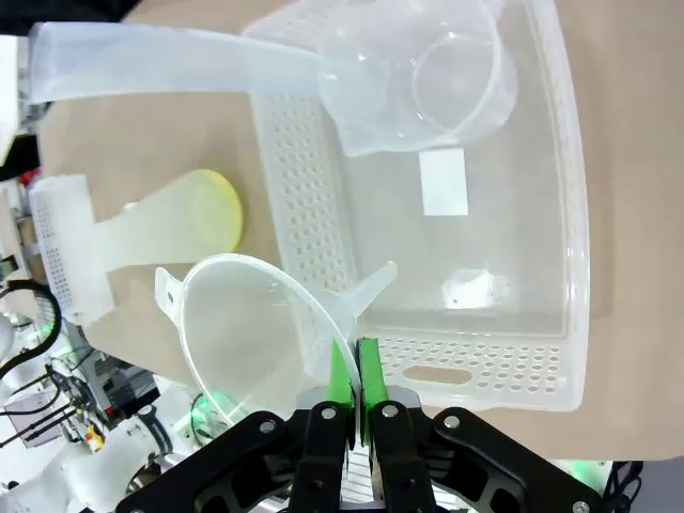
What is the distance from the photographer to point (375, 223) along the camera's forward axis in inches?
13.01

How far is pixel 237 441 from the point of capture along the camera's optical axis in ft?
0.29

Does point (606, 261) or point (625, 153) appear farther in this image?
point (606, 261)

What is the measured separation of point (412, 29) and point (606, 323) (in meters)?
0.28

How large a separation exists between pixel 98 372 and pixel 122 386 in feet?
0.49

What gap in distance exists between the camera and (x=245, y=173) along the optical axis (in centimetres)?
39.0

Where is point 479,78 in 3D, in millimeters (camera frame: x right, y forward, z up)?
(99, 251, 136)

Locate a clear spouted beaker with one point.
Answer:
[454,80]

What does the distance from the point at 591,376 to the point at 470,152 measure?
209 mm

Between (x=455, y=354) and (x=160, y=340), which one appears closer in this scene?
(x=455, y=354)

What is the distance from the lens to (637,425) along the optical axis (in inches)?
9.77

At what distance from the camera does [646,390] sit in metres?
0.24

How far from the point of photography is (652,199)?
209 millimetres

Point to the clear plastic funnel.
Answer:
(258, 322)

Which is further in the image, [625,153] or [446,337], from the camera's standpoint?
[446,337]

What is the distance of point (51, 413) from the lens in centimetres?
179.2

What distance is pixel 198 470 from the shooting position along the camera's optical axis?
7.9 centimetres

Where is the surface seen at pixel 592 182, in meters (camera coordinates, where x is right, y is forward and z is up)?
(0.176, 0.231, 0.057)

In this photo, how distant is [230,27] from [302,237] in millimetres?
252
